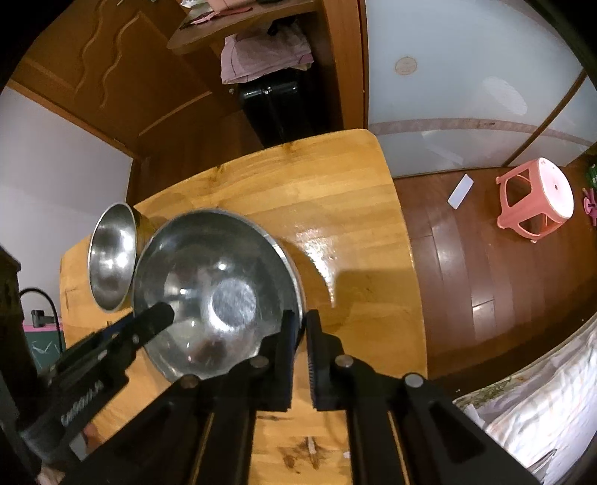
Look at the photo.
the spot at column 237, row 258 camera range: 146 millimeters
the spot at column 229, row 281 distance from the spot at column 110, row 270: 166 millimeters
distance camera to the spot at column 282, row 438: 164 millimeters
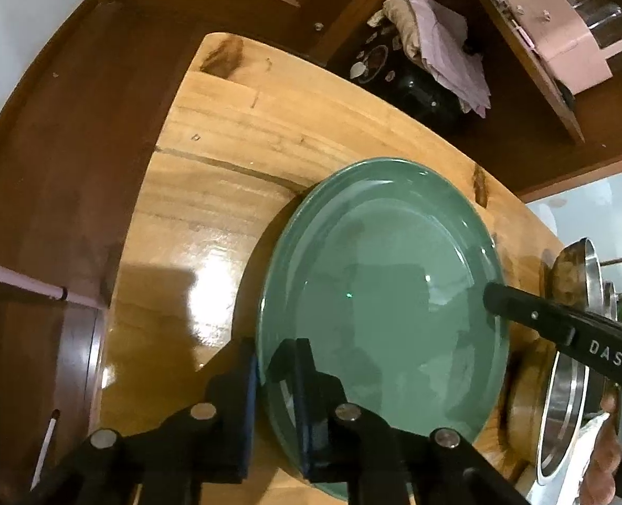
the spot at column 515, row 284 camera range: 241 millimeters
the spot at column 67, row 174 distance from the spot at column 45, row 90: 319 millimeters
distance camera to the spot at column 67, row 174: 638 millimeters
